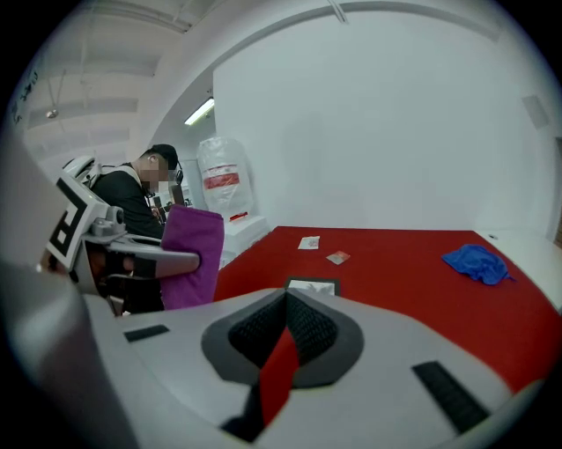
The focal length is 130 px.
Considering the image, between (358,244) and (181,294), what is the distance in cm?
58.8

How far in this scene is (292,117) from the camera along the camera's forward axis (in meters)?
0.60

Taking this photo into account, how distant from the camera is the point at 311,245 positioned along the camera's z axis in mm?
576

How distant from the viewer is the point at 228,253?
2.222 feet

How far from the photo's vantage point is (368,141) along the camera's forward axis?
0.49 m

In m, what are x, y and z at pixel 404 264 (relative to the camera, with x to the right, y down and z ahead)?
(0.407, 0.134, 0.334)

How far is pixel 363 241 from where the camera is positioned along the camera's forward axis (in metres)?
0.52

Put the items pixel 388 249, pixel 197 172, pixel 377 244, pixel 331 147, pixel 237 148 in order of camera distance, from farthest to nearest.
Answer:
pixel 197 172, pixel 237 148, pixel 331 147, pixel 377 244, pixel 388 249

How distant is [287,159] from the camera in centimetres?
69.7

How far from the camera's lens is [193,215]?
139 mm

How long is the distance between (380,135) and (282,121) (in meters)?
0.51

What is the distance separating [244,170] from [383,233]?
796mm

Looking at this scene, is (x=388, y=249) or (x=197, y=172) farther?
(x=197, y=172)

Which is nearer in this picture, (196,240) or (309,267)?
(196,240)

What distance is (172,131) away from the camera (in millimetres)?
2595

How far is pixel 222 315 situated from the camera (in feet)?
0.20

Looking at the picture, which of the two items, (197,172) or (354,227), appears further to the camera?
(197,172)

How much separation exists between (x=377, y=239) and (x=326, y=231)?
257 mm

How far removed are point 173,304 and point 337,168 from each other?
2.387 feet

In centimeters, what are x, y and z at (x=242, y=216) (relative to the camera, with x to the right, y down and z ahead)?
(-21.5, -4.7, 73.1)

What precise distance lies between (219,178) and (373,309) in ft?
2.32

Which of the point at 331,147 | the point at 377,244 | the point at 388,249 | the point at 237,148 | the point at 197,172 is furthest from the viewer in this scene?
the point at 197,172

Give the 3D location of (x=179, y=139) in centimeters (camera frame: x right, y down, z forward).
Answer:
(-301.3, -249.9, 297.5)
